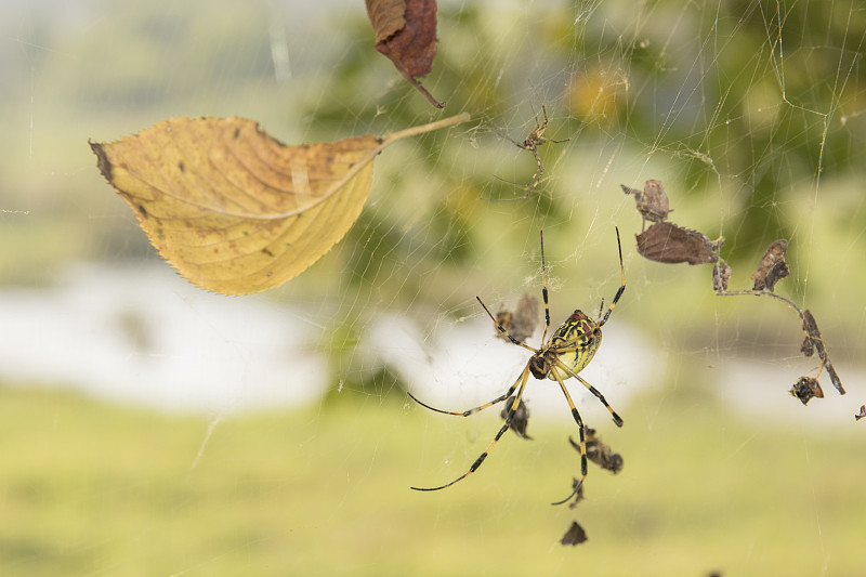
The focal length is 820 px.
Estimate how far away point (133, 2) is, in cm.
16.9
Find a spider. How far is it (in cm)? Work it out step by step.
Pixel: (550, 365)
Endpoints: (442, 488), (621, 248)
Size in the image = √((621 - 442)² + (488 - 248)²) = 299 px
True size ≈ 7.3 cm
Depth = focal length × true size / size in the image = 820 × 7.3 / 299 = 20.0 cm
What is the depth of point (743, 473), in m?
0.280
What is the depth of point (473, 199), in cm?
18.6
